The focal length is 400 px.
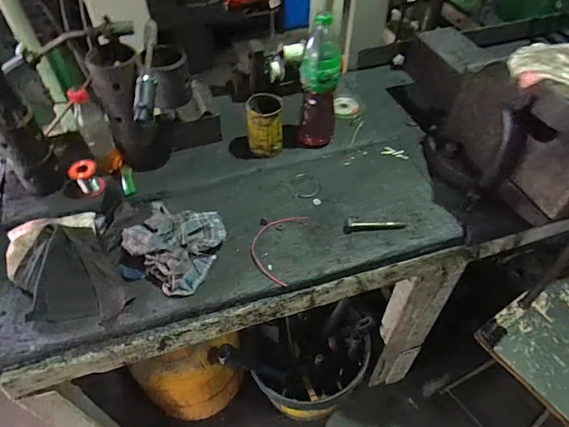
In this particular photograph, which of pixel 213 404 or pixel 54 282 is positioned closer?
pixel 54 282

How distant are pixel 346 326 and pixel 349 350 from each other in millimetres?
90

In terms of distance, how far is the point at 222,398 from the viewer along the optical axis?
3.738 ft

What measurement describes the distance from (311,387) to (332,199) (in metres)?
0.604

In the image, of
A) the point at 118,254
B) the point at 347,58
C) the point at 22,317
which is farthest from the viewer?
the point at 347,58

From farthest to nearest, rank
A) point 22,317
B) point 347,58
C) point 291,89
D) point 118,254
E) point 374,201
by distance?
point 347,58
point 291,89
point 374,201
point 118,254
point 22,317

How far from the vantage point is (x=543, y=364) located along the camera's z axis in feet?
3.071

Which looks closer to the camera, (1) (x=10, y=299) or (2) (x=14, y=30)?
(1) (x=10, y=299)

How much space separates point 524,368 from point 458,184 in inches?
18.89

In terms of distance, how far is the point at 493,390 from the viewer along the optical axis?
4.295 feet

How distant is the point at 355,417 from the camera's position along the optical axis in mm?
1342

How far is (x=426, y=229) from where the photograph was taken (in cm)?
78.3

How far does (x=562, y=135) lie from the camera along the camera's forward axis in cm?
64.8

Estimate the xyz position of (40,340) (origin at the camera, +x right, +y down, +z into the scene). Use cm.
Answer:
(-38.6, 20.1, 62.5)

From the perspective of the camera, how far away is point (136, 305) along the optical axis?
672 millimetres

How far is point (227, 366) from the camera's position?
1056mm

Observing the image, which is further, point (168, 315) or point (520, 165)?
point (520, 165)

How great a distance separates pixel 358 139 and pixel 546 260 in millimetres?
956

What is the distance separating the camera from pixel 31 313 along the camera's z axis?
2.156 feet

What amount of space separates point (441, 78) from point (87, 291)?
832mm

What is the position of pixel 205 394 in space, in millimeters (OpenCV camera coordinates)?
(-208, 473, 1033)

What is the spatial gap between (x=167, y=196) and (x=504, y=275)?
1.190m

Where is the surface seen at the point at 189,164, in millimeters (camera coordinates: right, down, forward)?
(-209, -106, 885)
